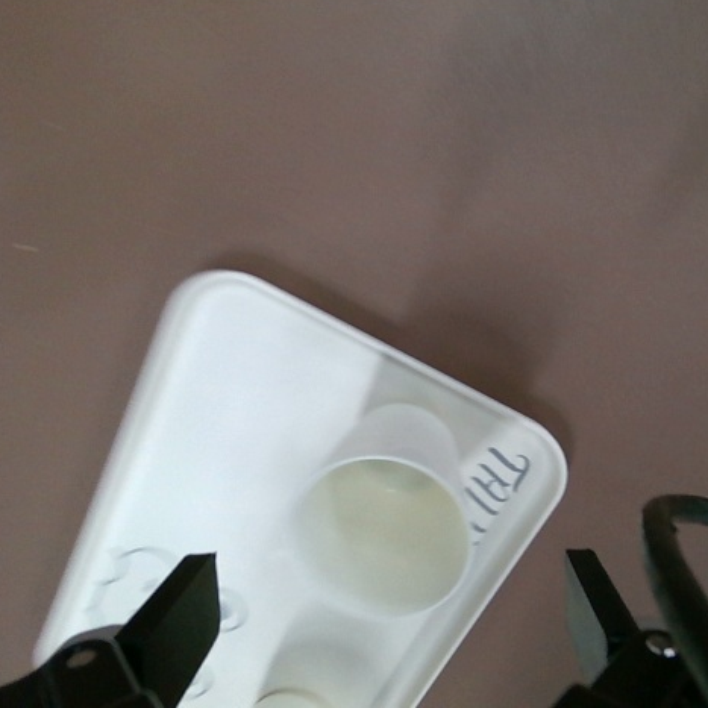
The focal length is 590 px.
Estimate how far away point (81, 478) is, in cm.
34.0
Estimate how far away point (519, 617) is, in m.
0.345
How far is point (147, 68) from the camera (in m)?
0.272
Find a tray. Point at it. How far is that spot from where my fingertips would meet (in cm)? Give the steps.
Where the fingertips would meet: at (390, 560), depth ≈ 16.4 cm
Tray: at (214, 390), depth ≈ 31.2 cm
Forward = object depth − fingertip depth = 31.2 − 16.4 = 14.8 cm
Right of the fingertips ≈ -10.4 cm
Down from the fingertips ≈ -3.6 cm
Straight-line distance = √(forward² + right² + down²) = √(14.8² + (-10.4)² + (-3.6)²) = 18.4 cm
